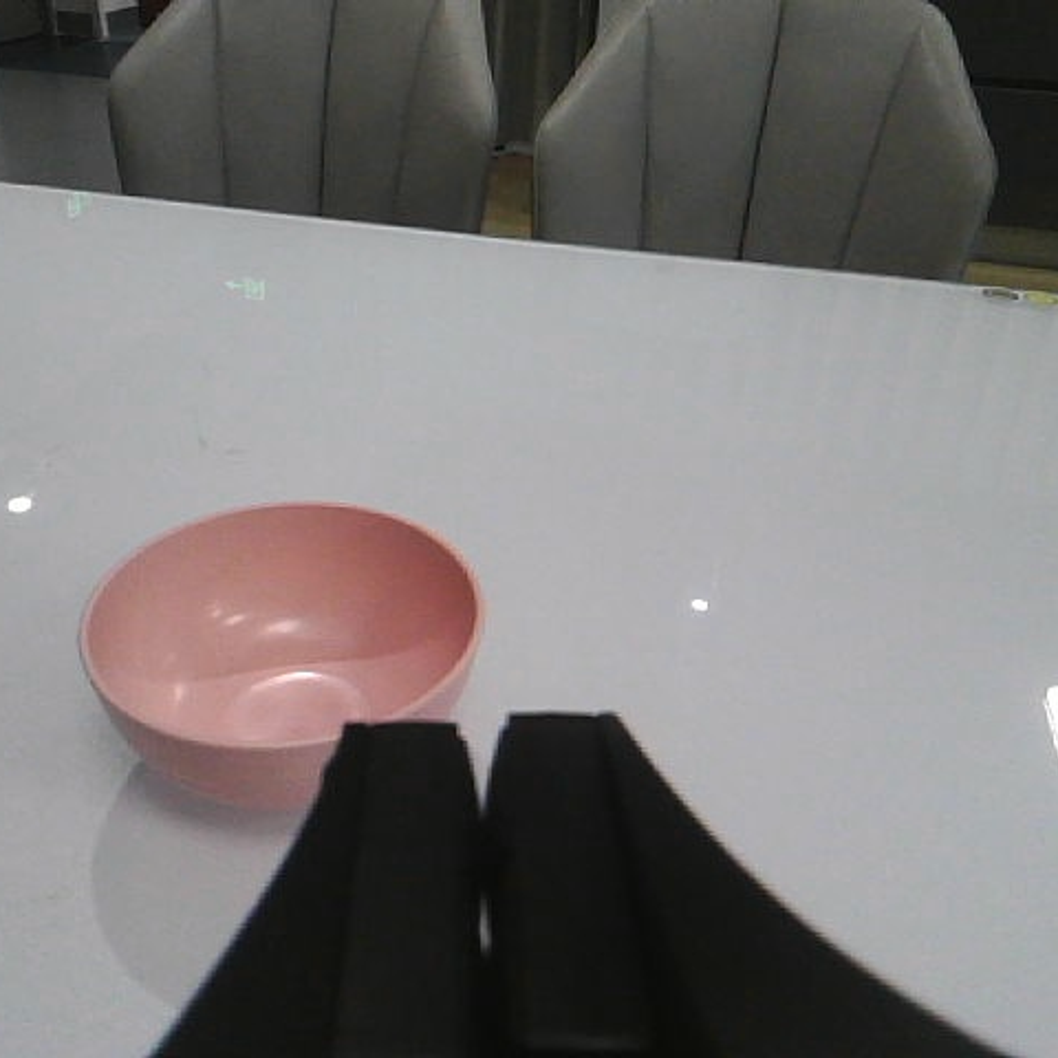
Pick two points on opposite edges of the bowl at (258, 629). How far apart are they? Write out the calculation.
Actual size ≈ 13.2 cm
Edges: (125, 736), (442, 540)
Apparent size = √((442 - 125)² + (736 - 540)²) = 373 px
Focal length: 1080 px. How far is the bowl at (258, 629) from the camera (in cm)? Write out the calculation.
Distance from the camera = focal length × actual size / apparent size = 1080 × 13.2 / 373 = 38.2 cm
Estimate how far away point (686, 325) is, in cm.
74.1
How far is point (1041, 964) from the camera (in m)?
0.328
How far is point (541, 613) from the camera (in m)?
0.465
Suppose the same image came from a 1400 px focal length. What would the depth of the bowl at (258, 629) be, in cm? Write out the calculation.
Distance from the camera = focal length × actual size / apparent size = 1400 × 13.2 / 373 = 49.5 cm
